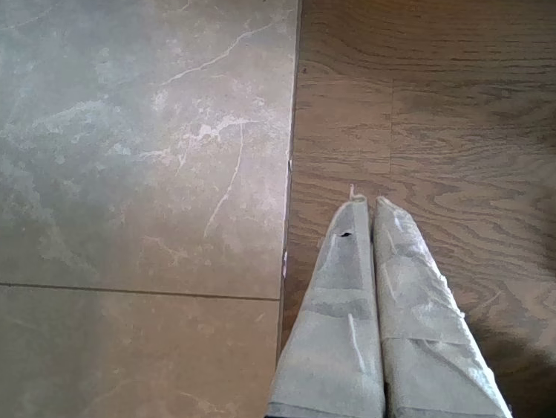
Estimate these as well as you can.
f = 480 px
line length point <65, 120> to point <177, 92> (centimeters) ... 15
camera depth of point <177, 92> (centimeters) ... 66
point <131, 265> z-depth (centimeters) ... 62
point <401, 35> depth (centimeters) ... 65
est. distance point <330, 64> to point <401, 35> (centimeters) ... 10
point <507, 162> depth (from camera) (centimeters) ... 61
